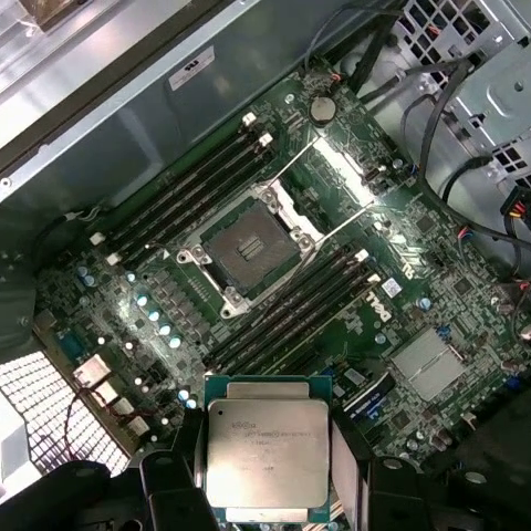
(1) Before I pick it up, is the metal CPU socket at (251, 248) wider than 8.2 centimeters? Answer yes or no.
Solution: No
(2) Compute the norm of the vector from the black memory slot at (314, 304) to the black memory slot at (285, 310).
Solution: About 2.3 centimeters
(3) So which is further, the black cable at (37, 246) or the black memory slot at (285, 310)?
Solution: The black memory slot
